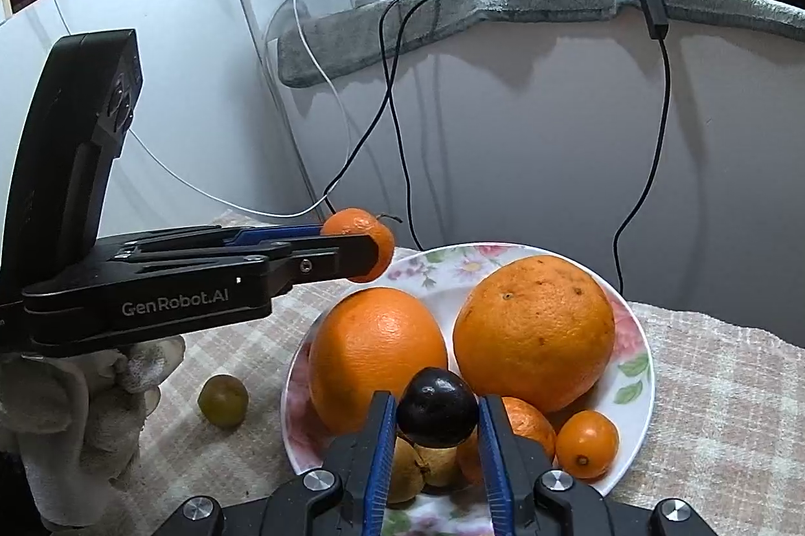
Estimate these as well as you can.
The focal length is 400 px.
Operator: Would the kumquat need a longer hook than the small greenish fruit located at (223, 400) to pull it in to the camera?
Robot: No
Operator: To push the small greenish fruit located at (223, 400) away from the dark plum, should I put my hand on the right or left side of the small greenish fruit located at (223, 400), as seen from the camera?
Robot: Right
Operator: If the small mandarin located at (526, 419) should be pushed away from the smooth orange located at (377, 355), do the fingers go on its right or left side in the camera image?
Robot: Left
Operator: If the small mandarin located at (526, 419) were slid sideways to the nearer side edge of the photo, which edge would it reach, right or left?
Robot: Right
Operator: If the arm reached for the image centre instead of the flowered plate located at (640, 387), which way would it need to shift to reach the flowered plate located at (640, 387), left or right?
Robot: Right
Operator: If this scene were split into depth-ordered layers for compositing, would the layer for the kumquat sit below the layer for the small greenish fruit located at (223, 400)?
Robot: No
